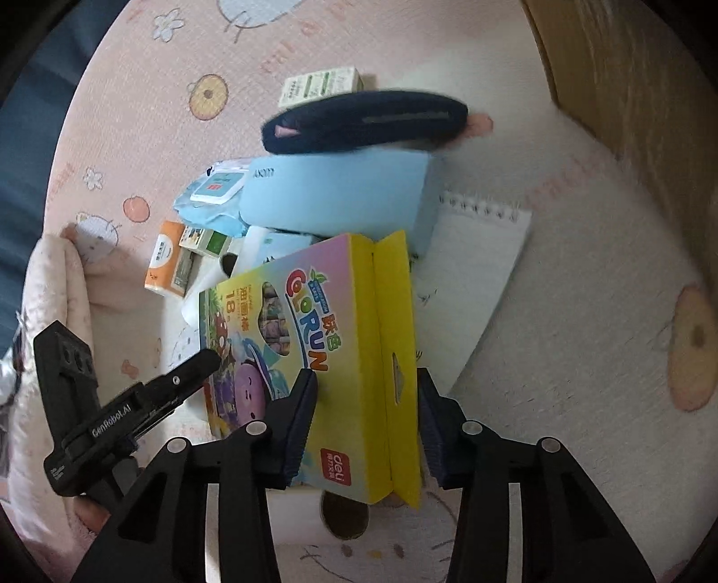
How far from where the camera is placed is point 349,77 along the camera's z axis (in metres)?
0.205

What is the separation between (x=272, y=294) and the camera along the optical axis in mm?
143

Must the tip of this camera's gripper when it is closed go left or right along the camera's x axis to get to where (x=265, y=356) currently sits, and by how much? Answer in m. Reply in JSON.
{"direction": "left", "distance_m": 0.053}

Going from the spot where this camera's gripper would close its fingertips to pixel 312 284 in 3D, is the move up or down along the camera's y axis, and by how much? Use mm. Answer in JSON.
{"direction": "up", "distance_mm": 44}

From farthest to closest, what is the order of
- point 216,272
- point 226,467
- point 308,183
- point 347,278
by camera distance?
point 216,272 → point 308,183 → point 347,278 → point 226,467

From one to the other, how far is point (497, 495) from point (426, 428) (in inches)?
1.61

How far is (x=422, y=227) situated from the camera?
141 mm

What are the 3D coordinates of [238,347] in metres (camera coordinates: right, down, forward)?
(-0.076, 0.030, 0.164)

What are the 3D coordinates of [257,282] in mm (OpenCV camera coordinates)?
(-58, -11, 153)

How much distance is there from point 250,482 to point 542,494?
7.6 centimetres

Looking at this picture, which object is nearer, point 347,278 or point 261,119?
point 347,278

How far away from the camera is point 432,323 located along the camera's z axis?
0.479 feet

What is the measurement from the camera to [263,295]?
5.86 inches

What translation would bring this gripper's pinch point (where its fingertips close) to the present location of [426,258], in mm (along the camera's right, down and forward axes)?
(37, -61, 24)

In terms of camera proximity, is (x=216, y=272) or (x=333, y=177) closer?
(x=333, y=177)

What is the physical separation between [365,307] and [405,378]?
0.033m

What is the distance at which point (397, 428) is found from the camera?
0.105 m

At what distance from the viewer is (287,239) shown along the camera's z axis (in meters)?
0.180

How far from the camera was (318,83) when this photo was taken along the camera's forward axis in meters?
0.221

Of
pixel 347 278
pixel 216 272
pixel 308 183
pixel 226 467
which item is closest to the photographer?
pixel 226 467

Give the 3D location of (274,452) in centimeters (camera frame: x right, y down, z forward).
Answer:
(-2.5, 4.4, 7.0)

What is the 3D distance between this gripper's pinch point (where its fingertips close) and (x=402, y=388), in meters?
0.029

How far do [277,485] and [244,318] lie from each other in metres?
0.116

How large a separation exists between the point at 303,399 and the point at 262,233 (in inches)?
5.62

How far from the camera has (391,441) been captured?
4.23 inches

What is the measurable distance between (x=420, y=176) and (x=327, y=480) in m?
0.158

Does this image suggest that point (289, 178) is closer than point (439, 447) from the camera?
No
